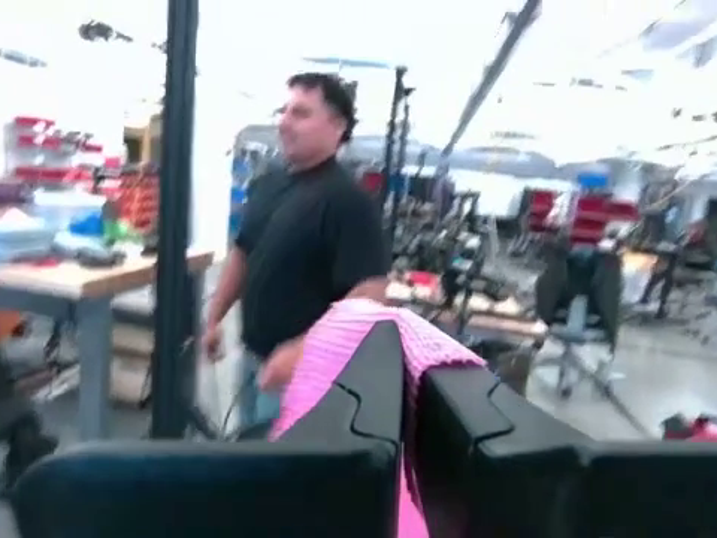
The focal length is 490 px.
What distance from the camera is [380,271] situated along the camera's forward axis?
3.699 ft

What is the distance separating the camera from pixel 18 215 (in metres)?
1.57

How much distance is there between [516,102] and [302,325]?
4462mm

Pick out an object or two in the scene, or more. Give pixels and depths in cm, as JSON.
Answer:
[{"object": "person", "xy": [306, 224], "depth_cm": 112.8}]

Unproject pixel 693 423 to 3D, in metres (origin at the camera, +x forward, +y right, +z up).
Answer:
(2.209, 1.524, -0.703)

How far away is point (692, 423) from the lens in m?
2.21

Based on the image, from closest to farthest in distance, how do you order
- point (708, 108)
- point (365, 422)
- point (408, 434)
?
1. point (365, 422)
2. point (408, 434)
3. point (708, 108)

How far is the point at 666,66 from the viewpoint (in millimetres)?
4683

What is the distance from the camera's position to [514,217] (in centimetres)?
470.1

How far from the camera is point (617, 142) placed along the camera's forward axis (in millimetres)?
4840

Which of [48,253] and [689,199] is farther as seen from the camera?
[689,199]

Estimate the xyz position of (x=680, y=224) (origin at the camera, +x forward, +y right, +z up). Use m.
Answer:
(4.744, 3.145, 0.431)

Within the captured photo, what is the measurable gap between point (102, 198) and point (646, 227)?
15.828 ft

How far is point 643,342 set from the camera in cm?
459.2

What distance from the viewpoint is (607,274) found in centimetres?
331.4

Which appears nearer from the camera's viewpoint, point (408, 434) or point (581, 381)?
point (408, 434)

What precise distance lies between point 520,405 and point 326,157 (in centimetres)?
123.1

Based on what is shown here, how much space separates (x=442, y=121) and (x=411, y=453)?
5.08 meters
